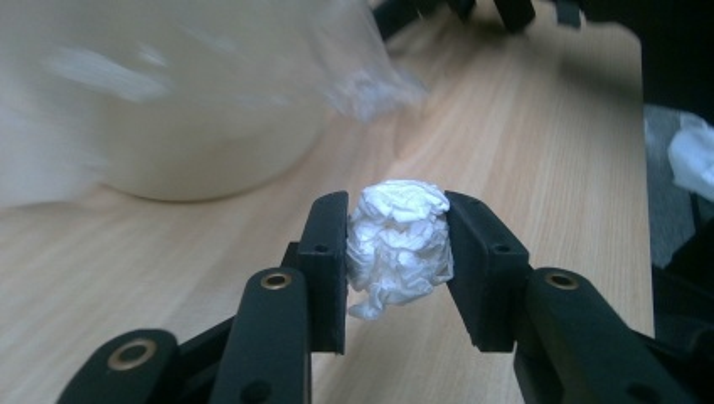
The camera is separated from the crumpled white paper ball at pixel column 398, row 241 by 9.1 cm.
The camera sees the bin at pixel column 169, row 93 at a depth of 9.9 cm.
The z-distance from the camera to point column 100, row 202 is 15.7 cm.
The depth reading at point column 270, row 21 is 10.4 cm.
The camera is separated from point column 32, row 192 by 13.6 cm.
